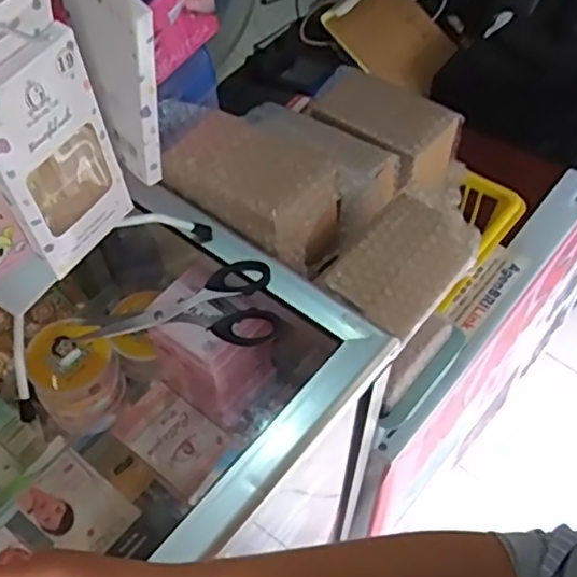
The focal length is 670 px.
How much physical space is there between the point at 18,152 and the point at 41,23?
0.200 ft

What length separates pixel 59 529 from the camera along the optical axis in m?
0.578

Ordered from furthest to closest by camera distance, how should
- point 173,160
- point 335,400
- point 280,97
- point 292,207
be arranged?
point 280,97 > point 173,160 > point 292,207 > point 335,400

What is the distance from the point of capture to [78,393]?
24.69 inches

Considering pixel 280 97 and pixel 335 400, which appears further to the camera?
pixel 280 97

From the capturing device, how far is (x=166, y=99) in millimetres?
602

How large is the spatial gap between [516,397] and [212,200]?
4.496ft

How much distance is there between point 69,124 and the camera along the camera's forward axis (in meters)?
0.362

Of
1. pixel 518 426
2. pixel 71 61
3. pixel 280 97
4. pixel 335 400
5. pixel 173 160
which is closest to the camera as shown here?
pixel 71 61

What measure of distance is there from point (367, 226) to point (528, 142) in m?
0.431

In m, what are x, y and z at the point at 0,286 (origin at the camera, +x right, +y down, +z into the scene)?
(-0.193, 0.000, 0.450)

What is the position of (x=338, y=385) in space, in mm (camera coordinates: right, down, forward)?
(35, 69, 465)

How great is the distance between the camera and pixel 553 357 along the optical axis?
156.7cm

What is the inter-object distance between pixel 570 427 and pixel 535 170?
946 mm

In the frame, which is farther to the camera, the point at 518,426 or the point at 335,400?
the point at 518,426

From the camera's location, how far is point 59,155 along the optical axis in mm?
366

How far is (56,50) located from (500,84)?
2.235 ft

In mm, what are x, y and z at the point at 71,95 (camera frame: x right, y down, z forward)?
(-111, -97, 355)

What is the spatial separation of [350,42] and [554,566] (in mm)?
773

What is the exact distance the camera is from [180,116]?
1.977 feet

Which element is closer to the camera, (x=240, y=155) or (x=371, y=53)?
(x=240, y=155)

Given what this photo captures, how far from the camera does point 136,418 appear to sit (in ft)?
2.093

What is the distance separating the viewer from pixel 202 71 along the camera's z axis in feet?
2.168
